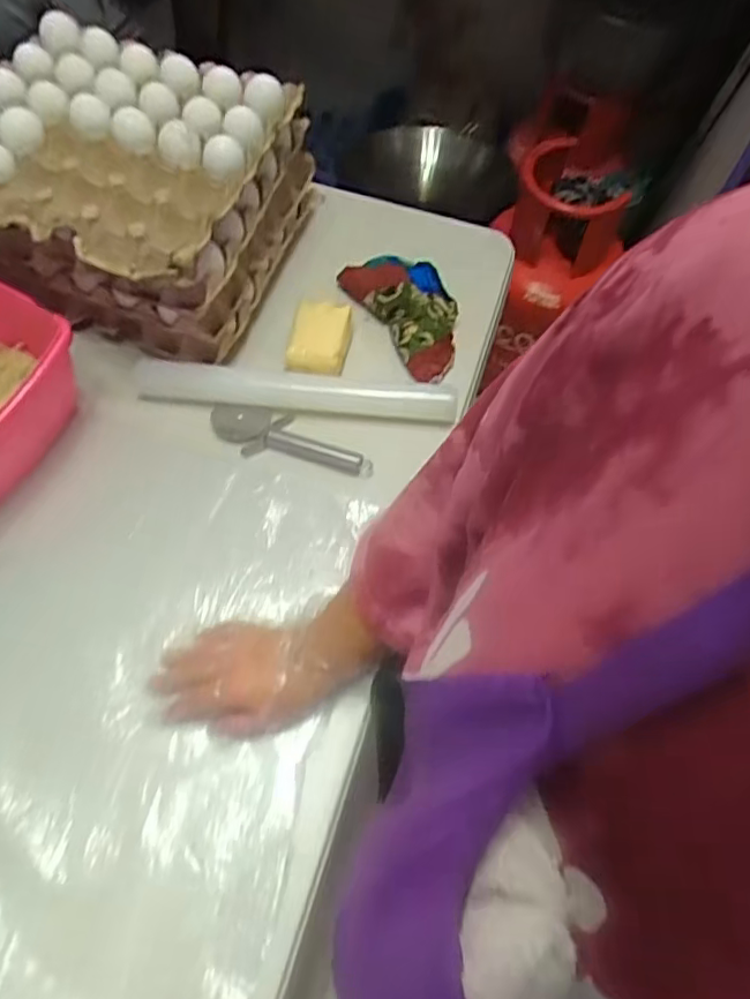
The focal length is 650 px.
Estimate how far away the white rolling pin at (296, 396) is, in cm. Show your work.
Edges: (136, 378), (456, 408)
True size: about 34.5 cm
Apparent size = sqrt((456 - 136)^2 + (408 - 378)^2) = 321 px
Depth = focal length * true size / apparent size = 650 * 34.5 / 321 = 69.9 cm
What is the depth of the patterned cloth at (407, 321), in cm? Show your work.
Edges: (348, 266), (440, 381)
True size: about 17.0 cm
Apparent size = sqrt((440 - 348)^2 + (381 - 266)^2) = 147 px
Depth = focal length * true size / apparent size = 650 * 17.0 / 147 = 75.2 cm
